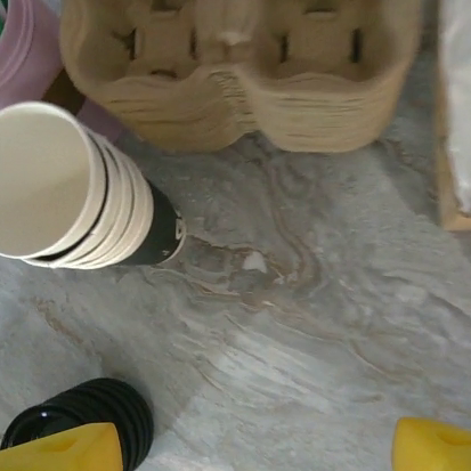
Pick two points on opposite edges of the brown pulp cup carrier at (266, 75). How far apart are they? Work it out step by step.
Actual size: about 20.3 cm
Edges: (70, 75), (405, 75)
Size in pixels = 405 - 70 = 335 px
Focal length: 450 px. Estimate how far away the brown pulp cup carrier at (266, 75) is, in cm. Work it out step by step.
Distance = focal length * actual size / size in pixels = 450 * 20.3 / 335 = 27.3 cm
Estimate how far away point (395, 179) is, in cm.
37.2
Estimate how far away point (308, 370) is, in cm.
37.7
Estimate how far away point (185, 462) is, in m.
0.394
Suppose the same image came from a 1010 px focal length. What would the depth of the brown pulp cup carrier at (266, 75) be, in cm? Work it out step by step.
Distance = focal length * actual size / size in pixels = 1010 * 20.3 / 335 = 61.2 cm
